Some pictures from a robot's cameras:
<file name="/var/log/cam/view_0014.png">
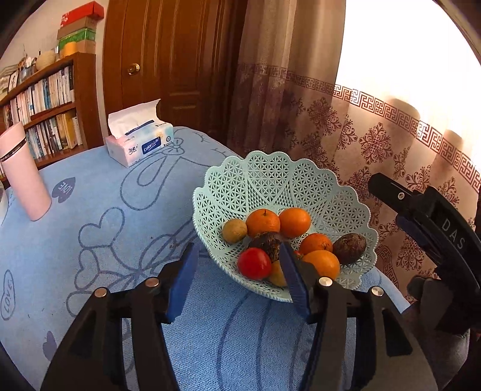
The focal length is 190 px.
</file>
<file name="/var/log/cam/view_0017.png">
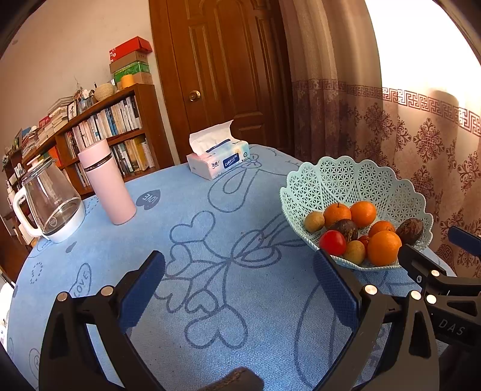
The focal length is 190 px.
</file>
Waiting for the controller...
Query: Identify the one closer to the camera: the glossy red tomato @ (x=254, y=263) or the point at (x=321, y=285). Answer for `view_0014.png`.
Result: the point at (x=321, y=285)
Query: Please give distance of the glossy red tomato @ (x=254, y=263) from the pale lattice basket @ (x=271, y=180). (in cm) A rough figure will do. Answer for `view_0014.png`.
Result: ~15 cm
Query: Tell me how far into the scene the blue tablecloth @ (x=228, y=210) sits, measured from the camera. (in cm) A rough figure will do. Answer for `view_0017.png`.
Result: ~29 cm
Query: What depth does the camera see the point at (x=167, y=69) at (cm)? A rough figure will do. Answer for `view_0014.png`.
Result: ~80 cm
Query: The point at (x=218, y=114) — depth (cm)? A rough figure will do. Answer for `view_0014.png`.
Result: ~108 cm
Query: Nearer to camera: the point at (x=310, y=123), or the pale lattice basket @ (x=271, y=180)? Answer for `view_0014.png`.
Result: the pale lattice basket @ (x=271, y=180)
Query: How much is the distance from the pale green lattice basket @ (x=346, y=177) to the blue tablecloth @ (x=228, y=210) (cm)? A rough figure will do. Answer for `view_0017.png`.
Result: ~20 cm
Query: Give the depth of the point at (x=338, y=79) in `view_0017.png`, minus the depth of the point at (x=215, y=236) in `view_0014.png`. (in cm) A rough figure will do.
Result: 40 cm
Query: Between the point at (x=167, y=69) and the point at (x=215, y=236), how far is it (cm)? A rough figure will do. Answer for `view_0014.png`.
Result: ~105 cm
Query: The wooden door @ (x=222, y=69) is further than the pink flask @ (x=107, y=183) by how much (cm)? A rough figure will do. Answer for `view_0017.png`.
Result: ~65 cm
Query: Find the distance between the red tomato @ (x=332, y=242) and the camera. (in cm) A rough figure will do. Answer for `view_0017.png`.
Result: ~16 cm
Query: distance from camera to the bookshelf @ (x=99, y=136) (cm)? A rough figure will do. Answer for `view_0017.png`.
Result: ~91 cm
